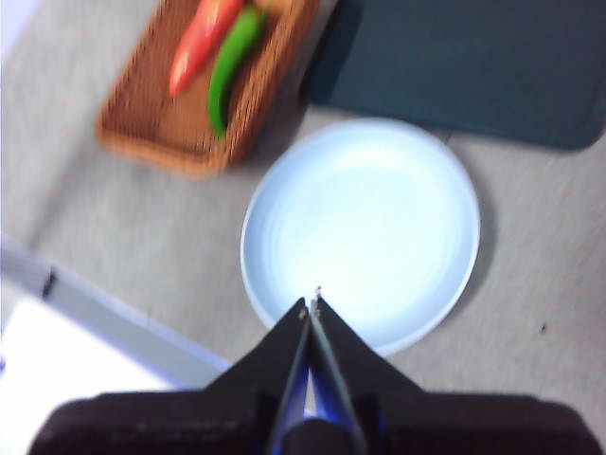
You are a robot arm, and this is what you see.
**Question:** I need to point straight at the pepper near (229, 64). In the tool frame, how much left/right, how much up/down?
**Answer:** Move 0.086 m to the left and 0.067 m up.

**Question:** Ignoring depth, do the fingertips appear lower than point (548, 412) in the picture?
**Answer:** No.

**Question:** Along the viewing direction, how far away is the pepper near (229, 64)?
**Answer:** About 0.454 m from the camera.

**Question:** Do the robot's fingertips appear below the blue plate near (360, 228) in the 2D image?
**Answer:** Yes.

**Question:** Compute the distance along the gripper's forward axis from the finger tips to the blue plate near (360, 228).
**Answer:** Approximately 0.235 m.

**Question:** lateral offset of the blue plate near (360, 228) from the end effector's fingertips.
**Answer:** Should be 0.042 m to the right.

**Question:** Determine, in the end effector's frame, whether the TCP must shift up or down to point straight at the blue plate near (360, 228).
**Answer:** Go down.

